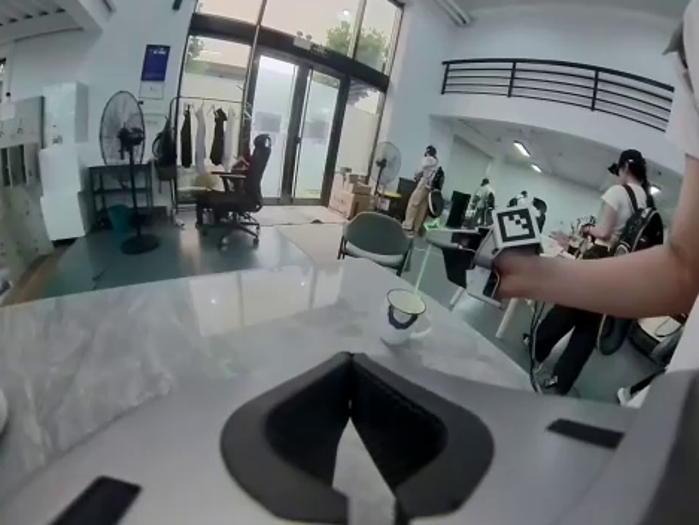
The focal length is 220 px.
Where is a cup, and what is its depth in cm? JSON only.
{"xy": [404, 307], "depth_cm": 39.3}
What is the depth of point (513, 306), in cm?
150.8
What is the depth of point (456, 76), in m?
4.01
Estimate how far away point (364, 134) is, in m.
4.17
